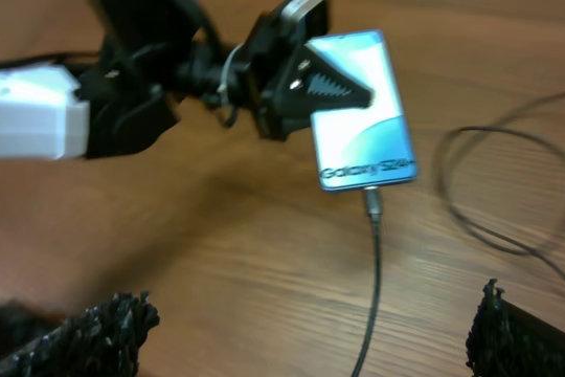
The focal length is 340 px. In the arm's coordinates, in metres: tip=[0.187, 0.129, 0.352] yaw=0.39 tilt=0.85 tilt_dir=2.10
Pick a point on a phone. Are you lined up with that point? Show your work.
Phone: at (361, 135)
Where the gripper would land, going straight down: (358, 328)
Error right in the picture ≈ 0.015 m
Error up in the picture ≈ 0.137 m
Picture right, in the arm's axes = (cos(yaw), sin(yaw)) = (cos(0.39), sin(0.39)) = (0.925, 0.380)
Picture up, in the arm's axes = (-sin(yaw), cos(yaw)) = (-0.380, 0.925)
Move = error right × picture right + error up × picture up = 0.015 × (0.925, 0.380) + 0.137 × (-0.380, 0.925) = (-0.038, 0.132) m
Target = tip + move = (0.187, 0.129) + (-0.038, 0.132) = (0.149, 0.261) m
Distance to move = √((-0.038)² + 0.132²) = 0.137 m
Lined up (within 0.02 m)? 0.137 ≥ 0.02, so no
